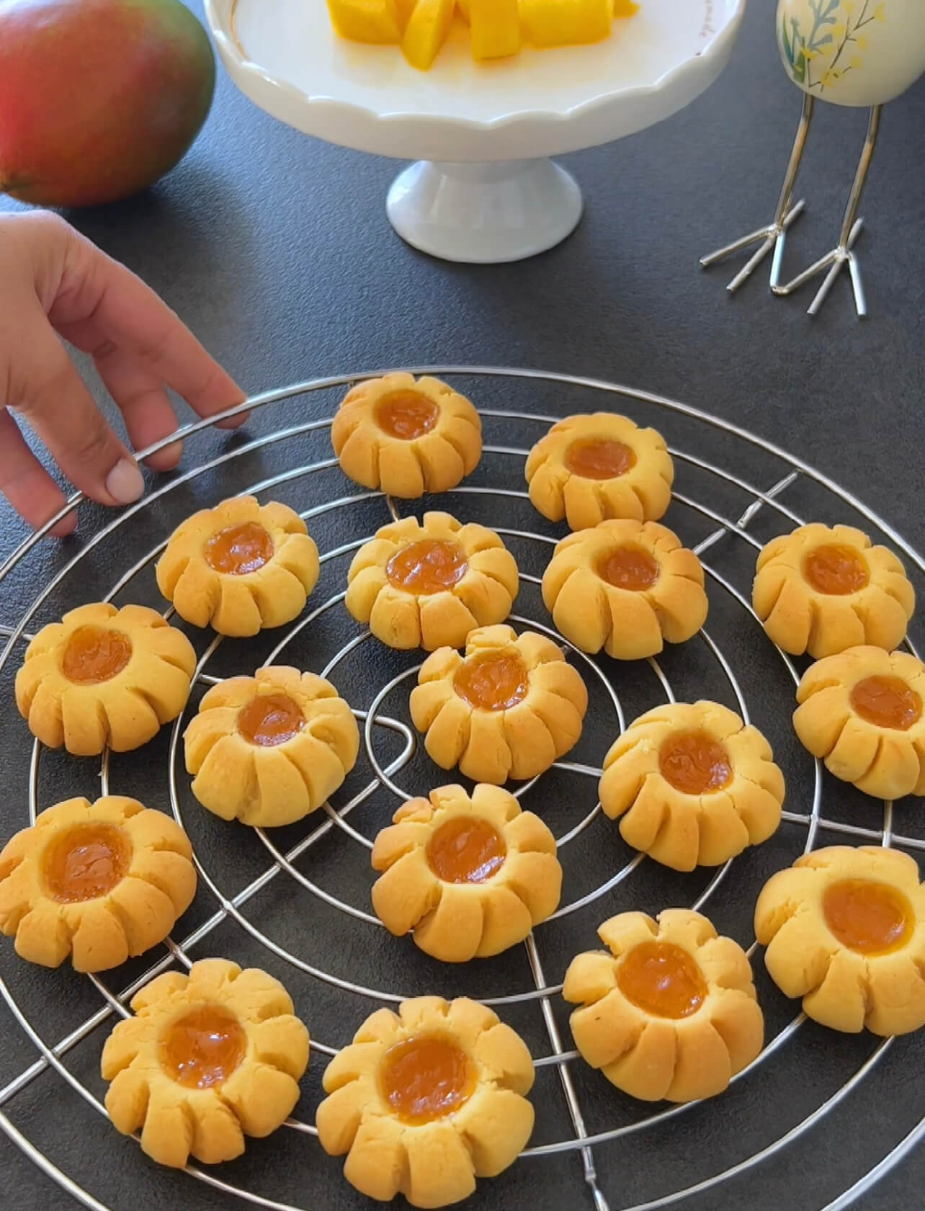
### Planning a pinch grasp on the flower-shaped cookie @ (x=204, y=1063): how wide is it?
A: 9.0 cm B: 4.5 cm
B

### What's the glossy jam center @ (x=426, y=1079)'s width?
2.2 cm.

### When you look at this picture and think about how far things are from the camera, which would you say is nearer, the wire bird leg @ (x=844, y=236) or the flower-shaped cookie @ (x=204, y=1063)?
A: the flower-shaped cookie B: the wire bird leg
A

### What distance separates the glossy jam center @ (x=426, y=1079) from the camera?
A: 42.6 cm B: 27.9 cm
A

